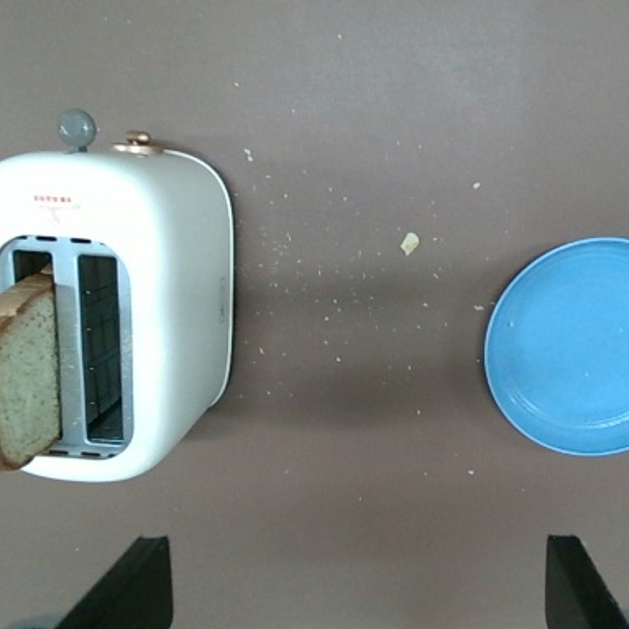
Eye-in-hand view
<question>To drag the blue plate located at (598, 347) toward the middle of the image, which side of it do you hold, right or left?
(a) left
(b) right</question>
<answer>(a) left</answer>
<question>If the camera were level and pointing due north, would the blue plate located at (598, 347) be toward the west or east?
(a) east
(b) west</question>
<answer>(a) east</answer>
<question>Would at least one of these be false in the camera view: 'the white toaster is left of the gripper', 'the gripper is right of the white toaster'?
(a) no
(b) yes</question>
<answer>(a) no</answer>
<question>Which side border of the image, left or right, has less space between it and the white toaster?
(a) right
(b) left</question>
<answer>(b) left</answer>
